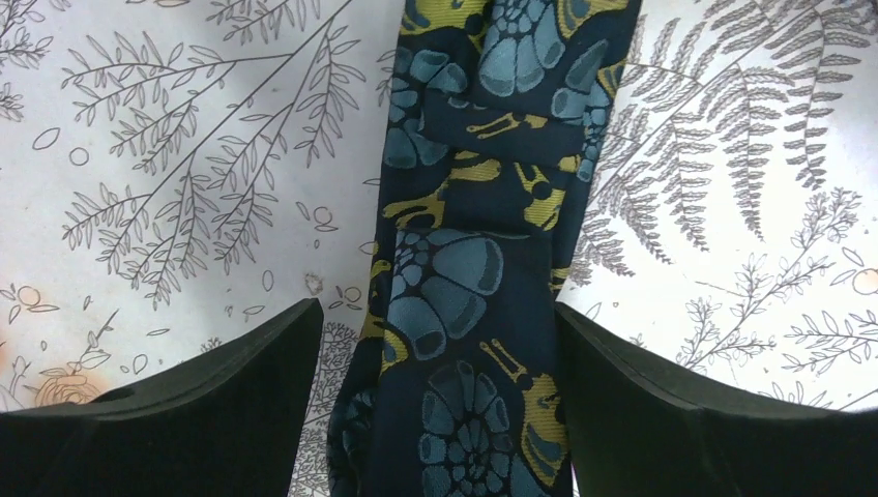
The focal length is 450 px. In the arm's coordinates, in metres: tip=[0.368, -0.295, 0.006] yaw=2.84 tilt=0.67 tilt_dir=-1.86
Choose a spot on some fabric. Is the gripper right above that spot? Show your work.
Fabric: at (446, 421)
Where the gripper would land: (434, 309)
Gap right in the image: about 0.004 m
Gap up in the image: about -0.014 m
Image right, in the arm's axes = (cos(yaw), sin(yaw)) = (cos(2.84), sin(2.84)) = (-0.955, 0.297)
Image up, in the arm's axes = (-sin(yaw), cos(yaw)) = (-0.297, -0.955)
Move = gap right * image right + gap up * image up = 0.004 * (-0.955, 0.297) + (-0.014) * (-0.297, -0.955) = (0.000, 0.015) m
Goal = tip + move = (0.368, -0.295) + (0.000, 0.015) = (0.368, -0.280) m
Distance to move = sqrt(0.000^2 + 0.015^2) = 0.015 m
Lined up (within 0.02 m)? 0.015 < 0.02, so yes
